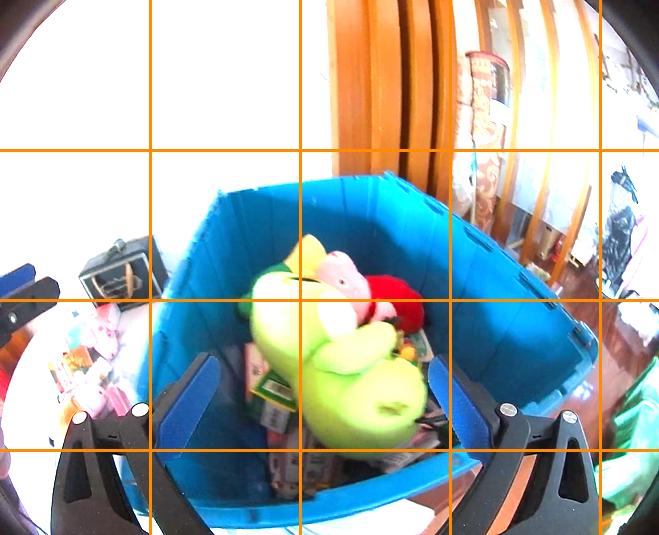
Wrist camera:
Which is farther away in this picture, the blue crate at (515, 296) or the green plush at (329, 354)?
The blue crate.
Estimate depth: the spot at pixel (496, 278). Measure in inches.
About 11.5 in.
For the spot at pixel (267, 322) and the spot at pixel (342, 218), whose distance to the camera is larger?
The spot at pixel (342, 218).
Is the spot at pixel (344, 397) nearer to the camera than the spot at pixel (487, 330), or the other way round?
The spot at pixel (344, 397).
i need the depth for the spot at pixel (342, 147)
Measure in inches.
About 29.1 in.
